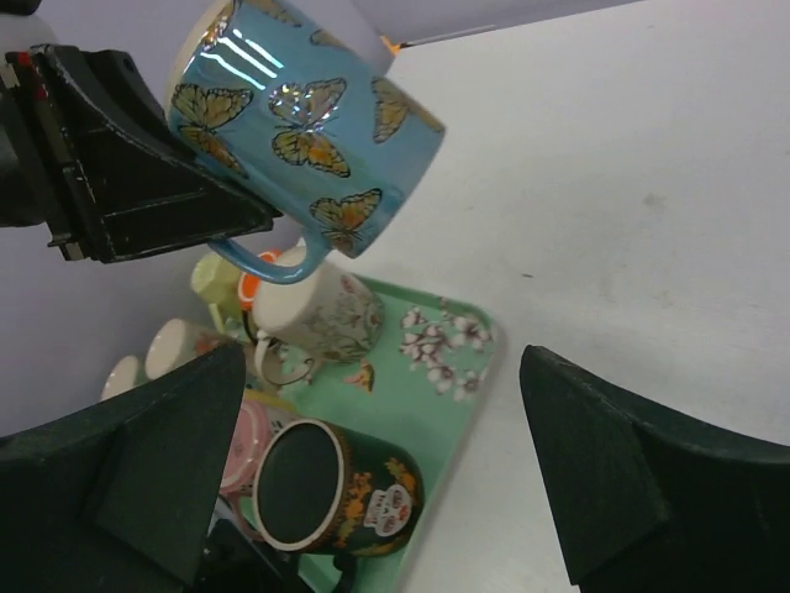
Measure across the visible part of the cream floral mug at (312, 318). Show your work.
Real size ≈ 14.0 cm
Opposite edges: (259, 334), (380, 300)
Size in the image = √((380 - 259)² + (334 - 300)²) = 126 px
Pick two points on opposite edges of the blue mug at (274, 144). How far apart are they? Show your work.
Real size ≈ 11.2 cm
Opposite edges: (174, 67), (384, 228)
Size in the image = √((384 - 174)² + (228 - 67)²) = 265 px
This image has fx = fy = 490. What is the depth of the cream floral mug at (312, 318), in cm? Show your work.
Depth = focal length × real size / size in the image = 490 × 14.0 / 126 = 54.4 cm
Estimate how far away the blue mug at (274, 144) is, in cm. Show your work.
Depth = focal length × real size / size in the image = 490 × 11.2 / 265 = 20.7 cm
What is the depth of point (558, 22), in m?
0.610
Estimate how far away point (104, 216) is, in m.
0.240
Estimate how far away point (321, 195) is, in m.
0.222
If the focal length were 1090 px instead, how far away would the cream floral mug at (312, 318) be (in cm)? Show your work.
Depth = focal length × real size / size in the image = 1090 × 14.0 / 126 = 121.1 cm
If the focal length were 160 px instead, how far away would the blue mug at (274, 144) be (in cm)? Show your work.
Depth = focal length × real size / size in the image = 160 × 11.2 / 265 = 6.8 cm
